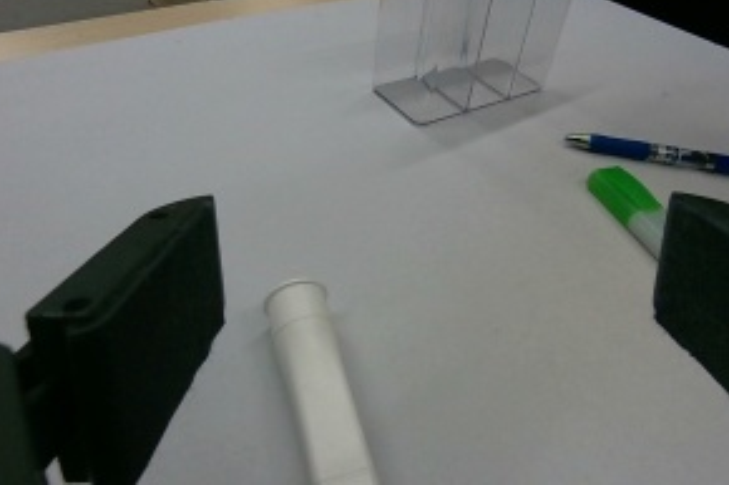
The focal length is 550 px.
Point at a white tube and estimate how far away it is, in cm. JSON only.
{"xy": [295, 302], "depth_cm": 21.4}
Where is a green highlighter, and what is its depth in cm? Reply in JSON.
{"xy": [622, 192], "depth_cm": 31.1}
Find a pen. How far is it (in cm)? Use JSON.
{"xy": [632, 149], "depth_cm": 35.8}
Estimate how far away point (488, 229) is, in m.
0.294
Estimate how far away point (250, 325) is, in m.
0.231
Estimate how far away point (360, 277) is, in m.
0.259
